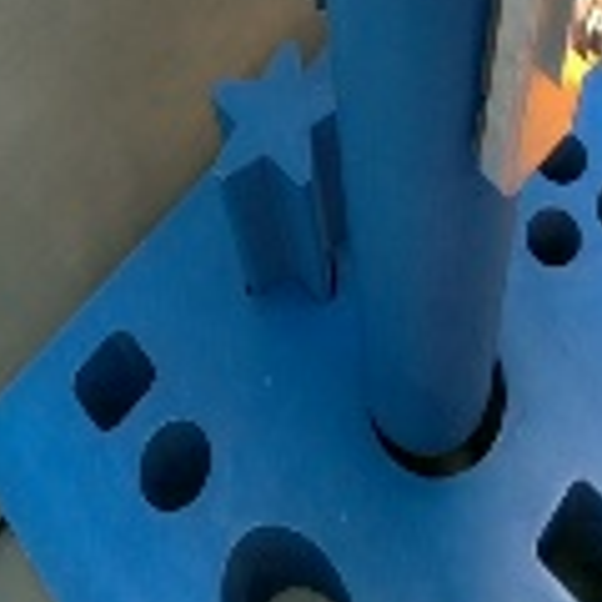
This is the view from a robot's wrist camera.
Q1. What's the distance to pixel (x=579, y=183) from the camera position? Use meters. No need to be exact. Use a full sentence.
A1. The depth of pixel (x=579, y=183) is 0.27 meters.

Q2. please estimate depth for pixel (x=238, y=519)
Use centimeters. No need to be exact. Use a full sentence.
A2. From the lens, pixel (x=238, y=519) is about 24 centimeters away.

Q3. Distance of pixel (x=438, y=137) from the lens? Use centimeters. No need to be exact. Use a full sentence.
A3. Relative to the camera, pixel (x=438, y=137) sits at a depth of 14 centimeters.

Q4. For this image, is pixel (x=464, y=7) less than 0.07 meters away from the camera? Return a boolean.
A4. False

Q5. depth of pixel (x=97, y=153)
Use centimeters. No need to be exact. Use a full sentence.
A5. The range from the camera to pixel (x=97, y=153) is 31 centimeters.

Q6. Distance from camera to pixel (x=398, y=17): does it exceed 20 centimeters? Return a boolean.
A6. False

